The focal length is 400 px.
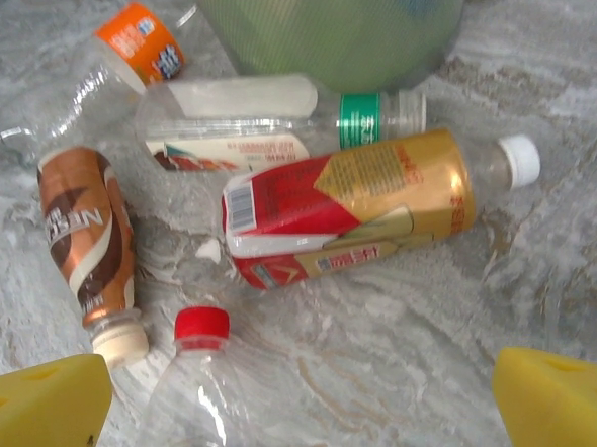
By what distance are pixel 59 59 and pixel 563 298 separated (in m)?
0.564

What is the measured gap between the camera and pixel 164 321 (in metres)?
0.278

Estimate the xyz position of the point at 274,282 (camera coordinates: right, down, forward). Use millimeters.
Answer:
(-15, 37, 246)

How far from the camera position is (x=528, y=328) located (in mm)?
221

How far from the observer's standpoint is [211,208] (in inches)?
12.34

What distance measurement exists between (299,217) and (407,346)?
10.0 cm

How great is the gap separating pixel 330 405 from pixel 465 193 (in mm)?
141

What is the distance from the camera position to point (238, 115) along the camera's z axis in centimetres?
27.8

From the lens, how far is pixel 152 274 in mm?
298

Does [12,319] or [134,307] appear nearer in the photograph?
[134,307]

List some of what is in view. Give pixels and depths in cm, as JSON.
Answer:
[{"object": "brown-labelled bottle", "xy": [86, 236], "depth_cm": 26.3}, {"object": "red-capped bottle", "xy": [201, 383], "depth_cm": 24.6}, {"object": "orange-labelled bottle", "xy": [139, 43], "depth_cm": 34.6}, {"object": "green-banded bottle", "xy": [276, 114], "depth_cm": 27.3}, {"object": "red-and-gold bottle", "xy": [356, 205], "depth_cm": 21.2}]

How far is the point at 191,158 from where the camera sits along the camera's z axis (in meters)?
0.287

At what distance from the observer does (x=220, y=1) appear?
0.262 meters

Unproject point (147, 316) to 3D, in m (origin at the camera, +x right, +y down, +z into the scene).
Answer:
(-0.109, 0.067, 0.283)

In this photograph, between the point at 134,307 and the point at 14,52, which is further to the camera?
the point at 14,52

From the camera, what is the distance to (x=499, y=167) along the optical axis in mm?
225

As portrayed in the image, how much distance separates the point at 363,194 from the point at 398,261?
0.067 meters

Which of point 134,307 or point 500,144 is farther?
point 134,307
